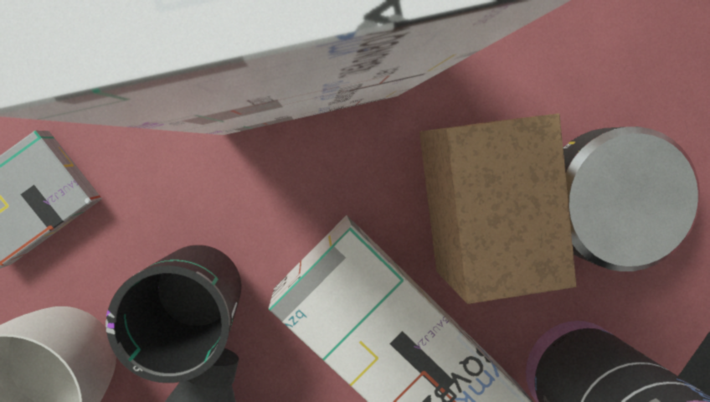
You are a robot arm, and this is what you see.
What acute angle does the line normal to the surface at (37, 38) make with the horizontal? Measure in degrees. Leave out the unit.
90
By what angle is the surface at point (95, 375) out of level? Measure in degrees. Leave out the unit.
88
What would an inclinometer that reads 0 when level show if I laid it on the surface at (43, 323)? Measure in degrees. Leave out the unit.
88
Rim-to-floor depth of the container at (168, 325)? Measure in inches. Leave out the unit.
3
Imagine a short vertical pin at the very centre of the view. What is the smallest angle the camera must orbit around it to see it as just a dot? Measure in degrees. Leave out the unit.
7
